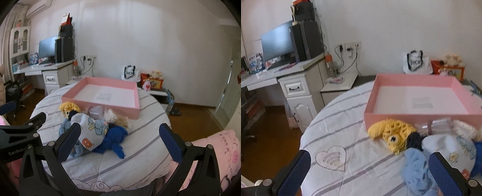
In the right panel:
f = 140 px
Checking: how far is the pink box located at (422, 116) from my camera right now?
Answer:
about 0.247 m
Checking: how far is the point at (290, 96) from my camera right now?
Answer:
about 1.320 m
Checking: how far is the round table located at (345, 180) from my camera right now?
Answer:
about 0.196 m
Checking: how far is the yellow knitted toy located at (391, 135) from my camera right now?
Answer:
about 0.244 m
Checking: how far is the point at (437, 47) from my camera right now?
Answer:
about 1.386 m
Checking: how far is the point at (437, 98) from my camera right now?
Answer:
about 0.377 m
